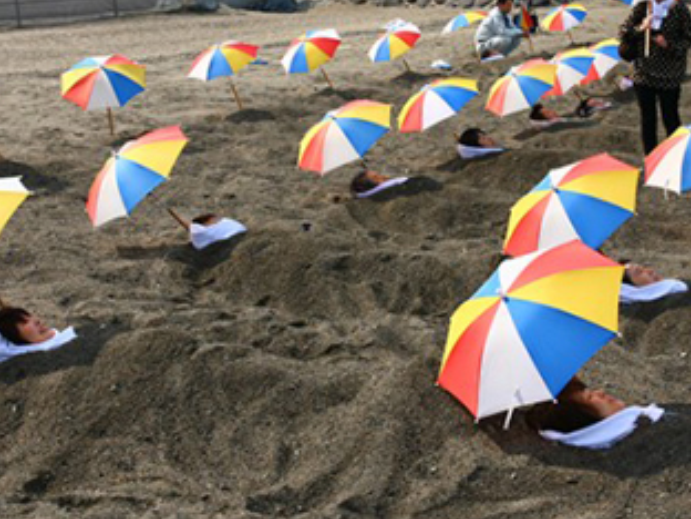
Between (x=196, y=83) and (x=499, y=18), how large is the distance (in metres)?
4.33

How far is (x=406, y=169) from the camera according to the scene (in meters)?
10.9

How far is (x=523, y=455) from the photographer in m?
4.85

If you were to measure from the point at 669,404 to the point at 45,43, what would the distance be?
57.6 ft

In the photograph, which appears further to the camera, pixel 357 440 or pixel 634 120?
pixel 634 120

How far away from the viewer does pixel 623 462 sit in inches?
184

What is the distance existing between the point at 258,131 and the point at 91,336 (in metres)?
5.99

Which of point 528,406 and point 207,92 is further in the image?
point 207,92

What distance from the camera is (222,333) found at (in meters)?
6.52

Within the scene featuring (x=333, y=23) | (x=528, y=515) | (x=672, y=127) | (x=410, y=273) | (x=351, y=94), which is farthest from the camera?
(x=333, y=23)

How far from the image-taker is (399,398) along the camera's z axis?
5.39m

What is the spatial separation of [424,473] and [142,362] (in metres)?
1.87

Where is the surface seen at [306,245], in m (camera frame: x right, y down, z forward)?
(-0.26, -0.10, 7.89)

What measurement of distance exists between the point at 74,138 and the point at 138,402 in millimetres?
6532

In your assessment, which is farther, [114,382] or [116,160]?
[116,160]

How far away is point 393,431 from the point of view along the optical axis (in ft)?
17.0

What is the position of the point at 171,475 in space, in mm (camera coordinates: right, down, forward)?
(-768, 954, 5234)

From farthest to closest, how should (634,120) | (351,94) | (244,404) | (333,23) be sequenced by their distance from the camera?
(333,23) → (351,94) → (634,120) → (244,404)

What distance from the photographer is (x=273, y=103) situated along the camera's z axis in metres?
13.6

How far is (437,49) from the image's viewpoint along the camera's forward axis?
18.1m

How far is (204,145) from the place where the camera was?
11.6 m

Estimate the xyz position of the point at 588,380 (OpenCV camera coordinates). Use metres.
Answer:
(1.19, 0.59, 5.60)

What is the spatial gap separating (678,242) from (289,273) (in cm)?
275
